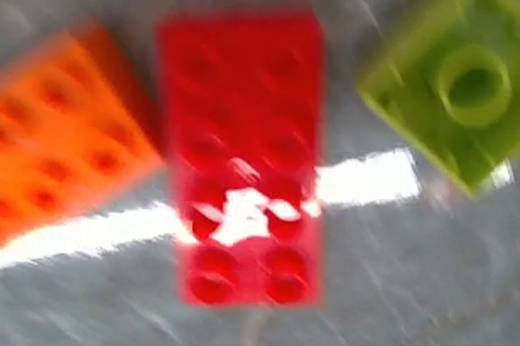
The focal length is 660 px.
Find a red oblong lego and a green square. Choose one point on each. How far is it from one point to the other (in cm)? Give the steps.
Red oblong lego: at (242, 157), depth ≈ 13.3 cm
Green square: at (471, 76), depth ≈ 12.7 cm
Difference across the image ≈ 4.7 cm
Depth difference = 13.3 − 12.7 = 0.6 cm
Straight-line distance = √(difference across the image² + depth difference²) = √(4.7² + 0.6²) = 4.7 cm
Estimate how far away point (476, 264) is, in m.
0.16
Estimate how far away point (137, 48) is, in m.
0.15
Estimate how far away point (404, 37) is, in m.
0.13
